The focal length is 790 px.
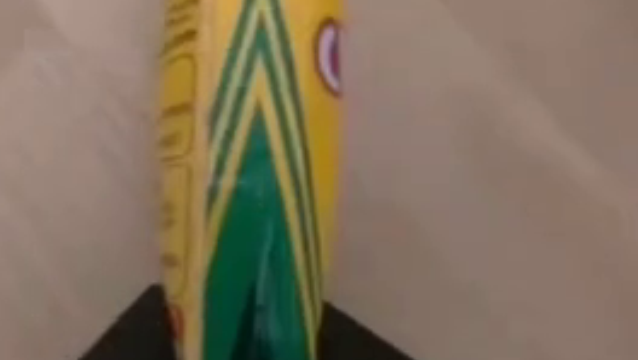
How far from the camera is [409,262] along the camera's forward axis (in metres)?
0.119

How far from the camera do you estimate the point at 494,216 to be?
0.122 metres

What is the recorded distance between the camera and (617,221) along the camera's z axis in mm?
124

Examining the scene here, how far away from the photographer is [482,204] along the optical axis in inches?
4.79

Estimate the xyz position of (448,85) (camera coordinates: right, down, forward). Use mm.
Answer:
(18, -14, 123)

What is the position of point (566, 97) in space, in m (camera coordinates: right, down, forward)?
(0.035, -0.012, 0.125)

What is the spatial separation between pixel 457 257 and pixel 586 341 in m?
0.021

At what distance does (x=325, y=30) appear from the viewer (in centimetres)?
8.5

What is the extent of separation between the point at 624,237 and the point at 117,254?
7.3cm

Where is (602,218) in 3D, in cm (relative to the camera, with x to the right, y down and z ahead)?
(4.0, 0.6, 12.4)

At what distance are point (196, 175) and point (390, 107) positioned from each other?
0.051m

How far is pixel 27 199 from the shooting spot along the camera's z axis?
0.112 meters

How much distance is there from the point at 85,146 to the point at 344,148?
3.9 cm

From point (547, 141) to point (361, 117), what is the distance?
27 mm

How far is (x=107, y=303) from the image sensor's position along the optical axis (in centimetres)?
11.2

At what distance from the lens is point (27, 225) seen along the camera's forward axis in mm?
112

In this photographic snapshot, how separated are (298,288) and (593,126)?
6.5 cm

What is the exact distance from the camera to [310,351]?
0.080m
